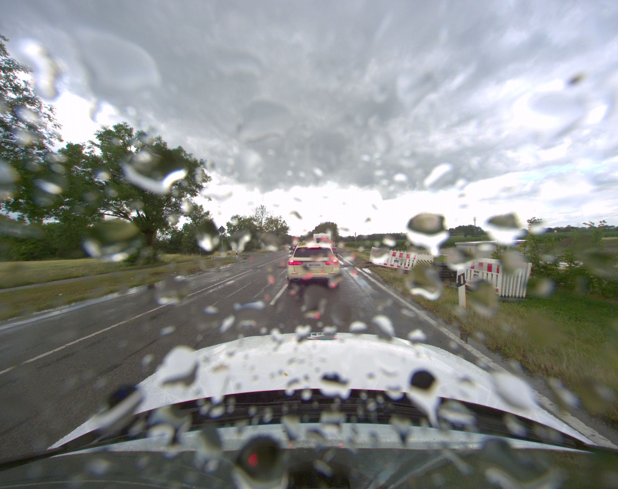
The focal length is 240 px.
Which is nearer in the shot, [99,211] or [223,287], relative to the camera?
[223,287]

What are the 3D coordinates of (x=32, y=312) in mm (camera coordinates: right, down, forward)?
(-7330, 1776, 6640)

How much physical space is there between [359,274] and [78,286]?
12.7 meters

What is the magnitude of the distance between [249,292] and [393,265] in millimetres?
8767

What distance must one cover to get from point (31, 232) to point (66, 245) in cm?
1111

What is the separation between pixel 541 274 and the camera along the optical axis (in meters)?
7.92

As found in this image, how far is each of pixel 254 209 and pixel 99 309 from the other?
60343 mm

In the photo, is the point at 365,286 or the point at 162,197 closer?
the point at 365,286

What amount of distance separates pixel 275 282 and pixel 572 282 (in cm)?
930

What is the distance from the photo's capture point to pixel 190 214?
28.7 metres

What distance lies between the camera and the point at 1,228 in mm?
60632

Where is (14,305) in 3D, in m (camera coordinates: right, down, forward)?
(-9.27, 1.90, 7.88)

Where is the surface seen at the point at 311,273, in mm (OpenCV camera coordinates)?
(79, 897, 7642)

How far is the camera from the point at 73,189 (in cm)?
1330

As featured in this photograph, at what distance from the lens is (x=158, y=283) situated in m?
11.8

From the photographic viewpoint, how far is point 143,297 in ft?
25.4

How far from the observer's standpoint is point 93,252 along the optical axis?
216ft

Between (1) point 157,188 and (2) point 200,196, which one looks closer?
(1) point 157,188

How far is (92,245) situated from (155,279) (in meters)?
79.1

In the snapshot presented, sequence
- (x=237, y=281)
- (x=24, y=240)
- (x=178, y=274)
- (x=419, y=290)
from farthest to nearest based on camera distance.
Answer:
1. (x=24, y=240)
2. (x=178, y=274)
3. (x=237, y=281)
4. (x=419, y=290)

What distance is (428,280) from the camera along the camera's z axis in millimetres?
9895

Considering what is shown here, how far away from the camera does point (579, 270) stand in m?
6.75

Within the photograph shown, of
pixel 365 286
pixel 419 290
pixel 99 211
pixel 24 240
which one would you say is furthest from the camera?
pixel 24 240
